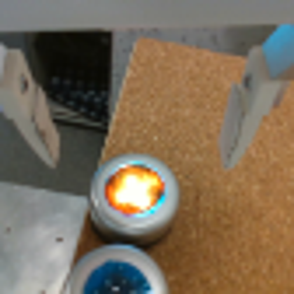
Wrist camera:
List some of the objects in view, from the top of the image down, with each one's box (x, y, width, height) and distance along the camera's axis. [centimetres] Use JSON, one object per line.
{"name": "silver round container", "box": [91, 154, 87, 91], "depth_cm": 26.2}
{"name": "grey metal plate", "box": [0, 182, 88, 112], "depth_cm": 74.6}
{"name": "silver round container", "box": [66, 245, 102, 49], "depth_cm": 23.1}

